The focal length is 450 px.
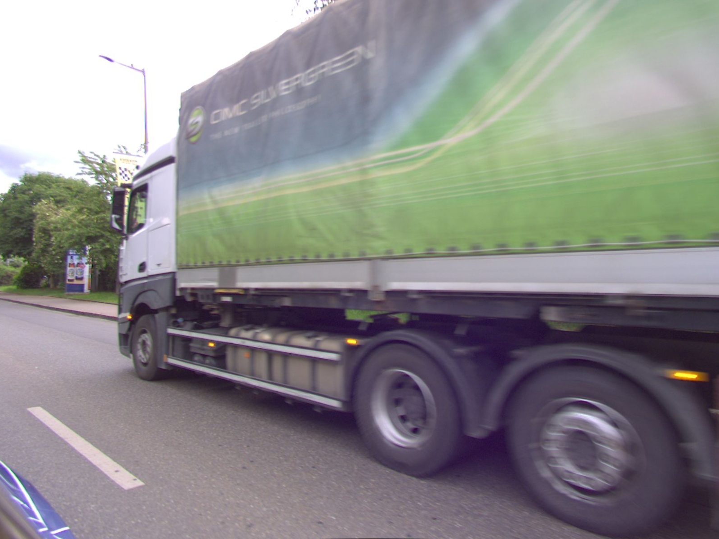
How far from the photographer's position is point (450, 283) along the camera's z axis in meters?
3.11

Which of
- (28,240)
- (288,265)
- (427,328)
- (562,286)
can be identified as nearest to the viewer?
(562,286)

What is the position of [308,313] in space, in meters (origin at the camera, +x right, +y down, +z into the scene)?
(-0.61, 0.51, 5.39)

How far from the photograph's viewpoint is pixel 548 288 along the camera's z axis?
264 cm

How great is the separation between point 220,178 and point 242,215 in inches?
24.8

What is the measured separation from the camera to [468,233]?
307 centimetres

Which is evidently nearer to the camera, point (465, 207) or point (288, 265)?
point (465, 207)

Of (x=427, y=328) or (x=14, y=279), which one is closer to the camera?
(x=427, y=328)

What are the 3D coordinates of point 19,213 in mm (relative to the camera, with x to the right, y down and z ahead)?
(-27315, -4368, 37233)

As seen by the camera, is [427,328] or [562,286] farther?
[427,328]

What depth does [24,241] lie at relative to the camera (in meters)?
40.0

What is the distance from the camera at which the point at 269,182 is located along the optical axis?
4.58 m

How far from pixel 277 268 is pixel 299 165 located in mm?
1009

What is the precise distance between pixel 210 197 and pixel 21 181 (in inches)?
1734

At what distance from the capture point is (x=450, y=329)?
16.8 feet

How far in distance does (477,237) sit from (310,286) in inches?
68.7

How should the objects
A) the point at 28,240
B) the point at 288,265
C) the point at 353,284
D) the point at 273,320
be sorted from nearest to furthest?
1. the point at 353,284
2. the point at 288,265
3. the point at 273,320
4. the point at 28,240

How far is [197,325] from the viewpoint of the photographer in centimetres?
573

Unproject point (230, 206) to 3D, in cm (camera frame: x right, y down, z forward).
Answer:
(-143, -68, 506)

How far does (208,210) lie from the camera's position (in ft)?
18.3

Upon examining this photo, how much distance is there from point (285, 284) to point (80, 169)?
26.5 meters

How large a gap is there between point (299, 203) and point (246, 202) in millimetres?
887

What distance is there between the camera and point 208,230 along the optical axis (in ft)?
18.2
